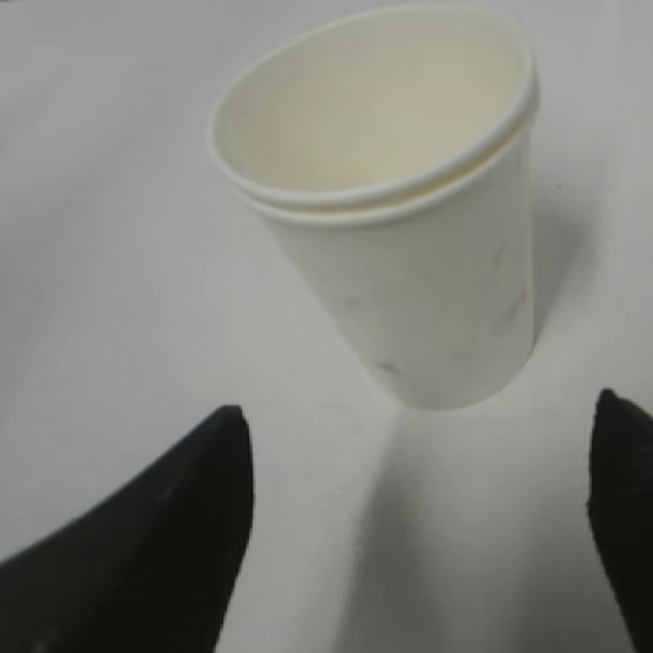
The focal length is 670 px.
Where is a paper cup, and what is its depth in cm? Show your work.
Position in the image: (373, 139)
Endpoints: (317, 31), (532, 318)
Size in the image = √((532 − 317)² + (318 − 31)²) = 359 px
Real size ≈ 9.2 cm
Distance from the camera = focal length × real size / size in the image = 670 × 9.2 / 359 = 17.2 cm
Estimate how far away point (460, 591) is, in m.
0.155
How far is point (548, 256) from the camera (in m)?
0.220
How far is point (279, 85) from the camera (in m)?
0.160
